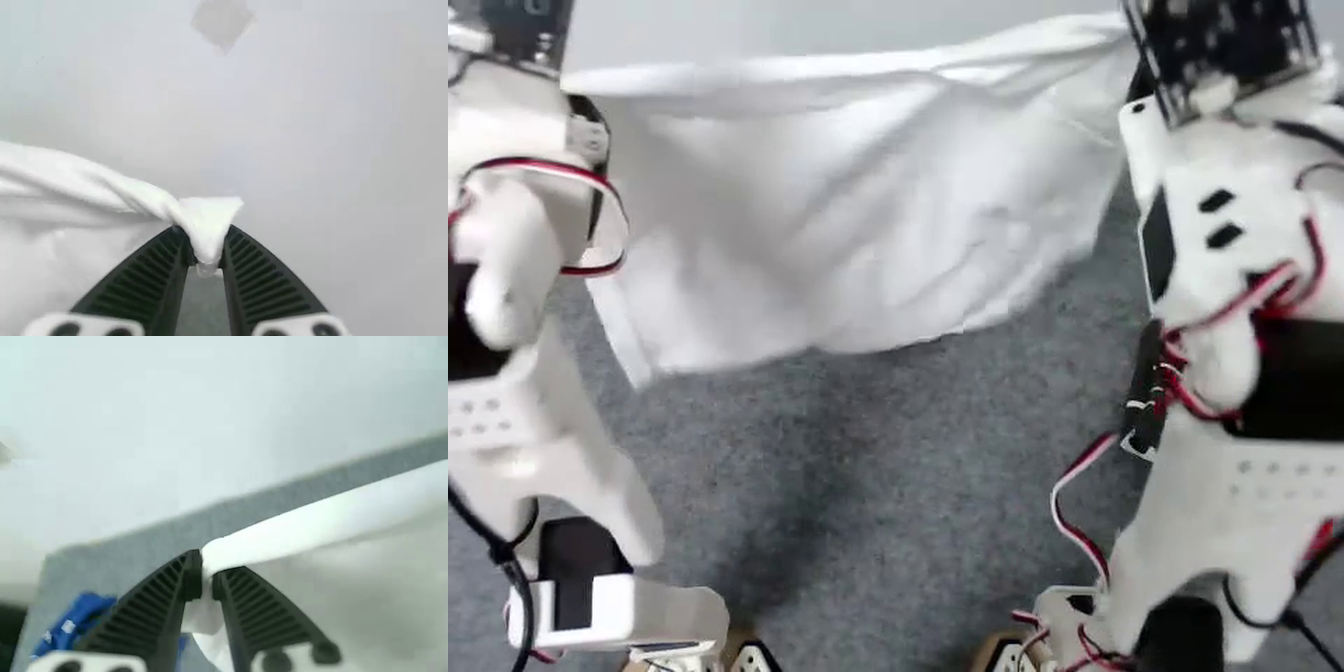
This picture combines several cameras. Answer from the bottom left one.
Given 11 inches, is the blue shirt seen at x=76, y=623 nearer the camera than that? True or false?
false

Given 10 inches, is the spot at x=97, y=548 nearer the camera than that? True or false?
false

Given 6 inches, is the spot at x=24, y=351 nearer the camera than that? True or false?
false

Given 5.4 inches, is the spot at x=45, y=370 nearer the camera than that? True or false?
false

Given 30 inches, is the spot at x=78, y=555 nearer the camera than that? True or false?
true

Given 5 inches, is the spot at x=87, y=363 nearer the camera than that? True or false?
false

